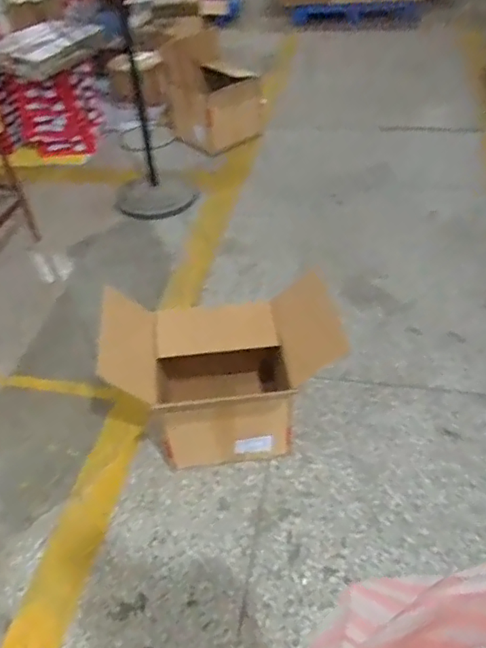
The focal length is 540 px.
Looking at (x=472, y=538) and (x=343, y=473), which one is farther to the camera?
(x=343, y=473)

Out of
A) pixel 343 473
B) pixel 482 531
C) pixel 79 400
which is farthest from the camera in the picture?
pixel 79 400

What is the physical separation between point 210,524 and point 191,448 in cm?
21.6

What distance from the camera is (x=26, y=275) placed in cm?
234.6

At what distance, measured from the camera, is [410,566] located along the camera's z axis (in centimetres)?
134.8

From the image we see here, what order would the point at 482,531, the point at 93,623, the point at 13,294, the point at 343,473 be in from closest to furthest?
the point at 93,623 < the point at 482,531 < the point at 343,473 < the point at 13,294

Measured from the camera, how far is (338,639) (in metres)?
0.400

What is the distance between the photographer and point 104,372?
1.323m

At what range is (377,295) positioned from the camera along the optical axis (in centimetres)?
197.5

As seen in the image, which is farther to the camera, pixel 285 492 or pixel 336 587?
pixel 285 492

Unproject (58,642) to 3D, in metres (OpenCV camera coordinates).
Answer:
(-0.450, 0.774, 1.251)

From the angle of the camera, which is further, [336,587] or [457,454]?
[457,454]

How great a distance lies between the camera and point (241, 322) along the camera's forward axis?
5.086 feet

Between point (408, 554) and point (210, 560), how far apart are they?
515 mm

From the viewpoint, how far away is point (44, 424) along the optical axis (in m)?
1.706

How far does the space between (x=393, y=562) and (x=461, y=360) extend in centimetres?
78.2

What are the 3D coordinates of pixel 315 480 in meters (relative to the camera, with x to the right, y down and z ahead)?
(0.213, 0.460, 1.566)

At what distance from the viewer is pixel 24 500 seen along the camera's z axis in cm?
155.8

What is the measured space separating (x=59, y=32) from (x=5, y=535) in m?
2.101

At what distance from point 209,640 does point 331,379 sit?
0.898 m

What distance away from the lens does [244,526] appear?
143.9cm

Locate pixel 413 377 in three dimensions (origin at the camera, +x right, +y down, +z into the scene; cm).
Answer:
(58.0, 18.6, 186.5)

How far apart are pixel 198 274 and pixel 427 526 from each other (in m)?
1.340
